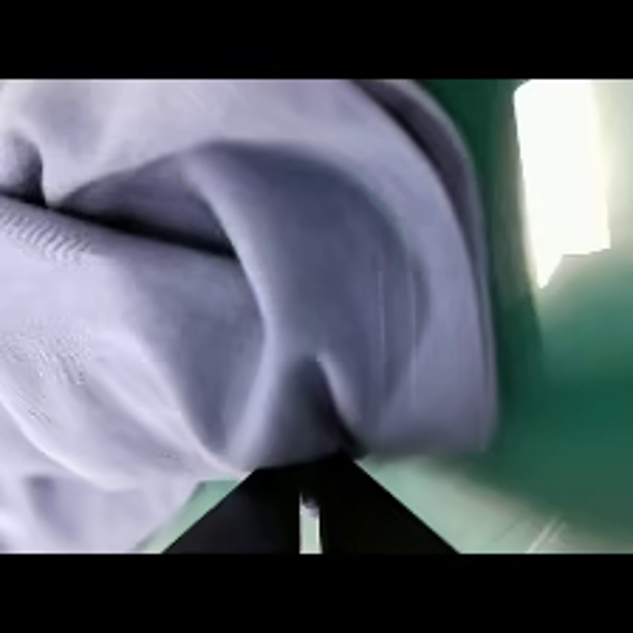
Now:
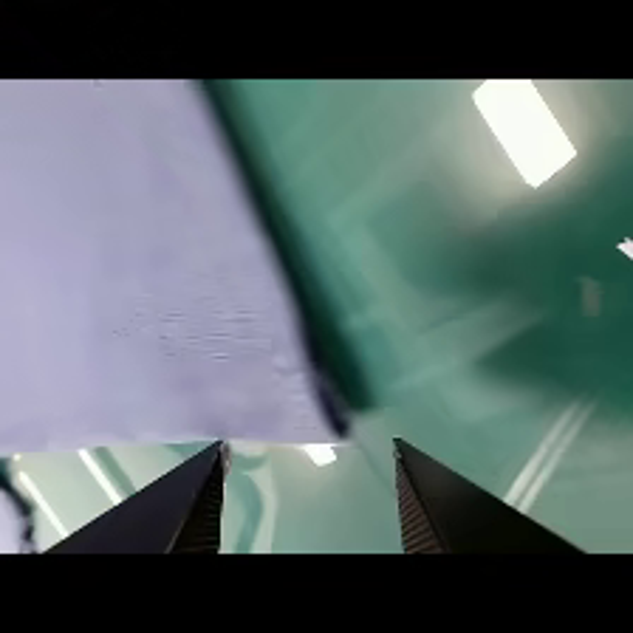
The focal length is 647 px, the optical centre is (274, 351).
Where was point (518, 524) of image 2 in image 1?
on the gripper
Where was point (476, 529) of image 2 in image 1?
on the gripper
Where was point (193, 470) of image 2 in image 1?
on the gripper
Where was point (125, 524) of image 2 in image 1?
on the gripper
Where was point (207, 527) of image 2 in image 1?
on the gripper
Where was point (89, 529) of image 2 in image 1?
on the gripper
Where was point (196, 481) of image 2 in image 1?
on the gripper
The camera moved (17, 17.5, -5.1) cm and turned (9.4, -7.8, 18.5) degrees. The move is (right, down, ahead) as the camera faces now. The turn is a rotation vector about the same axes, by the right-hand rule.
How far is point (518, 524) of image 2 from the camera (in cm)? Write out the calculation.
Match in image 1: it moves with the camera, so can't triangulate
Depth ≈ 13.7 cm
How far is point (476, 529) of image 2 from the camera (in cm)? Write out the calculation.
Match in image 1: it moves with the camera, so can't triangulate
Depth ≈ 13.5 cm
